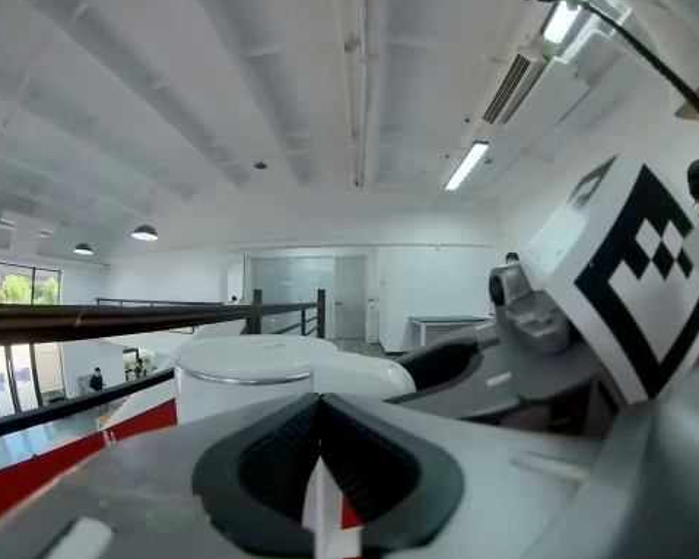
dist the point at x=391, y=186 to the point at x=418, y=210?
A) 0.71 m
B) 1.42 m
C) 0.35 m
A)
Estimate the camera's range to the point at x=387, y=145.
A) 1.94 m
B) 3.08 m
B)
For the log: distance between the point at x=387, y=145 and the point at x=317, y=243?
A) 8.75 m
B) 4.33 m
C) 17.69 m
D) 2.14 m
D)
What is the distance between the camera and the point at x=330, y=152?
A) 3.41 m
B) 6.42 m
A)
